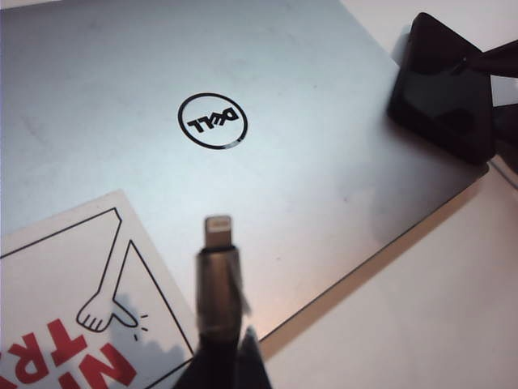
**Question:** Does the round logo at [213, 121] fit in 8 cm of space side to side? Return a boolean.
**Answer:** true

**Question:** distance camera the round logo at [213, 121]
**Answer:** 0.213 m.

